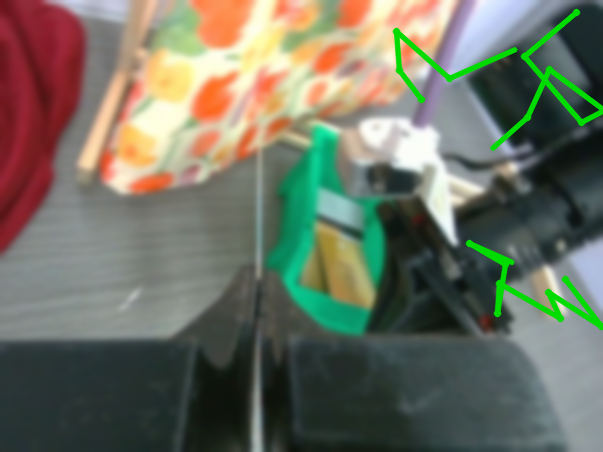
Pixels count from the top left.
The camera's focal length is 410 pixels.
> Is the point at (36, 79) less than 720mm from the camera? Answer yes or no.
Yes.
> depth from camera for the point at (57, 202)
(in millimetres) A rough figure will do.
314
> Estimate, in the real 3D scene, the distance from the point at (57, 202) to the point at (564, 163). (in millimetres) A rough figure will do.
351
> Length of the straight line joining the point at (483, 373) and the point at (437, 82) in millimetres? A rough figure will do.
186
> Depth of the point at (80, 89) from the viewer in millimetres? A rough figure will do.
371
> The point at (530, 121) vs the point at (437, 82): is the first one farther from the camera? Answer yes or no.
Yes.
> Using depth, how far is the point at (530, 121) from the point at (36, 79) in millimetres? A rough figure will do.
358
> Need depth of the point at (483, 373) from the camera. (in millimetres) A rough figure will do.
33
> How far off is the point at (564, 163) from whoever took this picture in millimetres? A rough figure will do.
235
